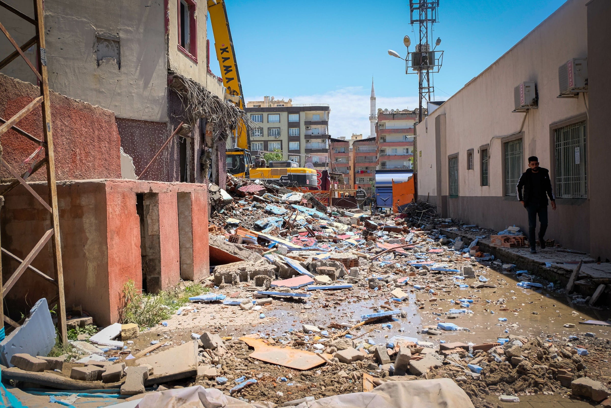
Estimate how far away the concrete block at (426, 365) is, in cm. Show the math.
Edges: (410, 372), (440, 360)
Real span ≈ 29.4 cm
Span in the image = √((440 − 410)² + (372 − 360)²) = 32 px
Focal length ≈ 430 px
Depth = focal length × real span ÷ span in the image = 430 × 29.4 ÷ 32 = 395.1 cm
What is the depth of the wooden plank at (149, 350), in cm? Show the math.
Edges: (135, 357), (163, 342)
Real span ≈ 34.6 cm
Span in the image = √((163 − 135)² + (357 − 342)²) = 32 px
Depth = focal length × real span ÷ span in the image = 430 × 34.6 ÷ 32 = 464.9 cm
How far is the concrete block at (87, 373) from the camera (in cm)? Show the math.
Edges: (71, 371), (101, 374)
Real span ≈ 27.1 cm
Span in the image = √((101 − 71)² + (374 − 371)²) = 30 px
Depth = focal length × real span ÷ span in the image = 430 × 27.1 ÷ 30 = 388.4 cm
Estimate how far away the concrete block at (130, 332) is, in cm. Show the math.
Edges: (120, 331), (139, 331)
Real span ≈ 21.4 cm
Span in the image = 139 − 120 = 19 px
Depth = focal length × real span ÷ span in the image = 430 × 21.4 ÷ 19 = 484.3 cm
